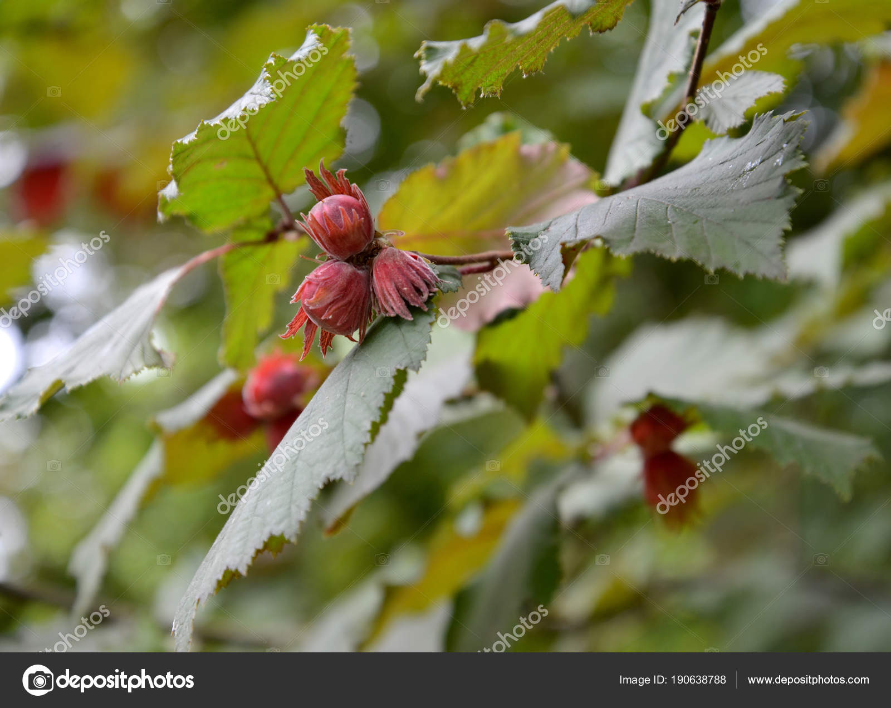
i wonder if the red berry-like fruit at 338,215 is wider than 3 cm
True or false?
False
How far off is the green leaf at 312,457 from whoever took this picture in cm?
28.7 cm
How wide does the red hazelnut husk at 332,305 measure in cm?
2.3 cm
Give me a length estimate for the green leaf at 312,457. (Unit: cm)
11.5 cm
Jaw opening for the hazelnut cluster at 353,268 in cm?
5.0 cm
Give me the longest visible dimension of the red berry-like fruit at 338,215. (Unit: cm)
2.9 cm
